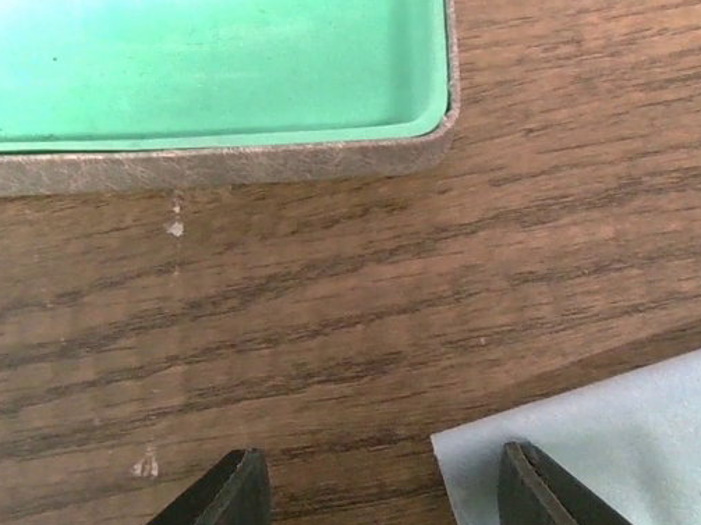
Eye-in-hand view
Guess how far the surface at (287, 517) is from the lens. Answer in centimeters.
around 10.0 cm
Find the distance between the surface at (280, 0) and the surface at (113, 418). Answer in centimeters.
around 9.6 cm
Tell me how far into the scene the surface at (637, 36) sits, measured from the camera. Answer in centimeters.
around 11.5 cm
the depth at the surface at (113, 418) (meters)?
around 0.108 m
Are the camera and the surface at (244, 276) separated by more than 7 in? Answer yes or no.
no
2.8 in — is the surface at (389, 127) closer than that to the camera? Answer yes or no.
no
